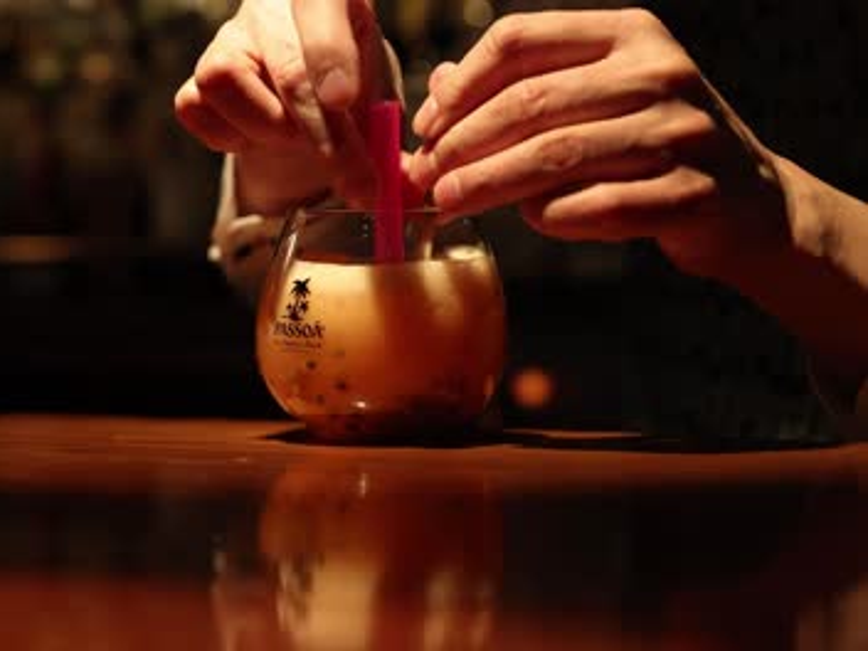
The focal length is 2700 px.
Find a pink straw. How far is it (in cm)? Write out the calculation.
Pixel: (388, 181)
Edges: (385, 102), (390, 260)
Apparent size = √((390 - 385)² + (260 - 102)²) = 158 px
Real size ≈ 5.8 cm
Depth = focal length × real size / apparent size = 2700 × 5.8 / 158 = 99.1 cm
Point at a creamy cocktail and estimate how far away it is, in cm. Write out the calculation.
Pixel: (383, 341)
Edges: (257, 346), (504, 336)
Apparent size = √((504 - 257)² + (346 - 336)²) = 247 px
Real size ≈ 9.1 cm
Depth = focal length × real size / apparent size = 2700 × 9.1 / 247 = 99.5 cm
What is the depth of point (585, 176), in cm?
98.3
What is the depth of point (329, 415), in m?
1.014
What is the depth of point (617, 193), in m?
0.980
